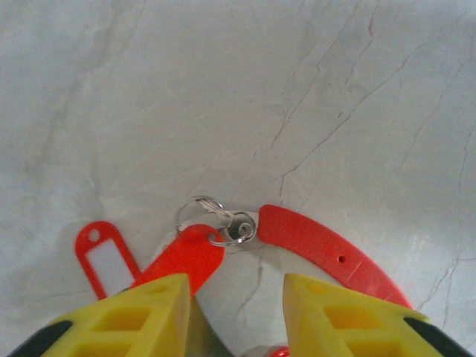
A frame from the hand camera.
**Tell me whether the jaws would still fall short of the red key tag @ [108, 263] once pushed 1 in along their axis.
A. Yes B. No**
A

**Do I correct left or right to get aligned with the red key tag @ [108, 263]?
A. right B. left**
B

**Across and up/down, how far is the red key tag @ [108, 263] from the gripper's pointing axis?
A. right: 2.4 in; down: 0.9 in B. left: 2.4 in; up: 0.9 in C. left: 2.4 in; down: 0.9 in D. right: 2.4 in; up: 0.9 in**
C

